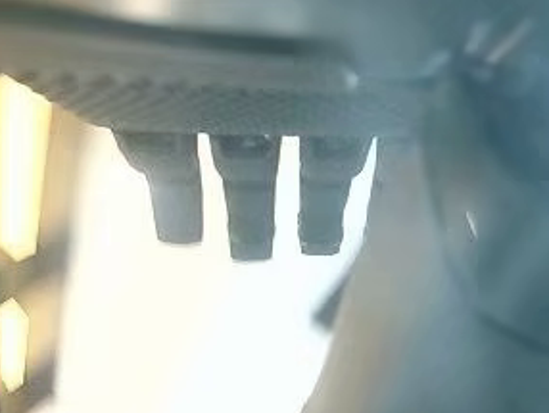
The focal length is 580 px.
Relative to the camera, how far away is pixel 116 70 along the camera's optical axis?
0.066 meters

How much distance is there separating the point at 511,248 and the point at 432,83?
17 mm

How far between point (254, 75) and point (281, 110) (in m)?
0.016

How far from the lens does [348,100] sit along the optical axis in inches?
2.70

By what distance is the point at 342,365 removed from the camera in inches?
2.59

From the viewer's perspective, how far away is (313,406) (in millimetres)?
71

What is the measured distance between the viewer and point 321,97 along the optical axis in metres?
0.070

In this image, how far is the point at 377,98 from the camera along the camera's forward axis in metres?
0.066

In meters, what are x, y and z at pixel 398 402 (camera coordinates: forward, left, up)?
(0.059, -0.013, -0.021)

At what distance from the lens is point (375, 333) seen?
6.2 cm

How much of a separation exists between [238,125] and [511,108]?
1.67 inches

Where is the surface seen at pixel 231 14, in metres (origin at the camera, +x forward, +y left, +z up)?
(0.057, 0.004, 0.017)

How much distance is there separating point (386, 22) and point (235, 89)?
0.072ft

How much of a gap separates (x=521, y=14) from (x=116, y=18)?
3.6 centimetres

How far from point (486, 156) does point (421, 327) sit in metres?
0.018

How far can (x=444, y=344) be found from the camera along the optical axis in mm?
56

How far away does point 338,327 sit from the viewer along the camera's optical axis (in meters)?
0.071

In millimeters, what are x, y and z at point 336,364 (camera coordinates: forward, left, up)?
(68, -7, -19)
